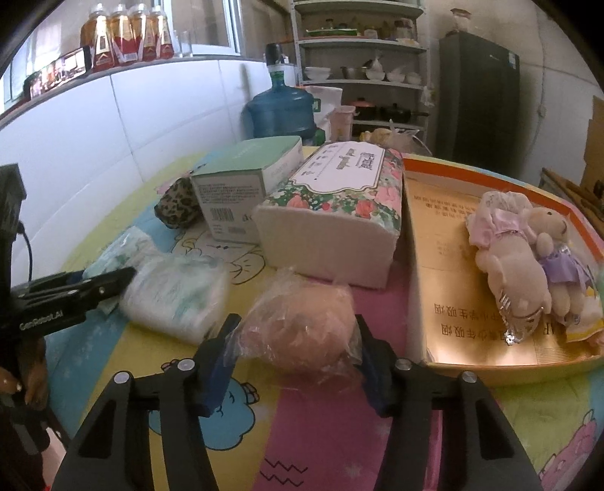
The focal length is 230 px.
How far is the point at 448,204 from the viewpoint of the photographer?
0.672 feet

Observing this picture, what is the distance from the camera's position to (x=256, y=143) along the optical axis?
0.191 metres

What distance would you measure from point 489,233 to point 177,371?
19.4cm

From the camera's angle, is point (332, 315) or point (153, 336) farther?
point (153, 336)

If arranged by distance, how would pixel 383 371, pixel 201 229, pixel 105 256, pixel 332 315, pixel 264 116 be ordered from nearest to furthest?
pixel 383 371 < pixel 332 315 < pixel 105 256 < pixel 201 229 < pixel 264 116

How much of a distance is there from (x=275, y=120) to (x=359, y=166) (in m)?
0.789

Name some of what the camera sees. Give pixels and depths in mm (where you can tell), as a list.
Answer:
- dark refrigerator (479, 98)
- mint-green box (241, 185): 151 mm
- orange-rimmed cardboard tray (490, 366)
- floral tissue block (335, 215): 114 mm

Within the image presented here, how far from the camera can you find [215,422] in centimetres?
9.3

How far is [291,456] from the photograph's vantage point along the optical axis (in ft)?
0.260

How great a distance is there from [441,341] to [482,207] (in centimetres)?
15.0

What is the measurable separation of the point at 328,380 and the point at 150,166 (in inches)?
20.64

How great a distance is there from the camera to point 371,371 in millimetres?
77

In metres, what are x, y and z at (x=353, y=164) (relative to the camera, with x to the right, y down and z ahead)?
(0.039, -0.066, 0.150)

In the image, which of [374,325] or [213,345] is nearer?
[213,345]

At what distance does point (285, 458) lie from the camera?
7.9cm

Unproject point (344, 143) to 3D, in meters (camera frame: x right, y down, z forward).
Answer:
(0.044, -0.105, 0.192)

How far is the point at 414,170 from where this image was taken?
22.5cm

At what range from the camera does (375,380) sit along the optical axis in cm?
7.2
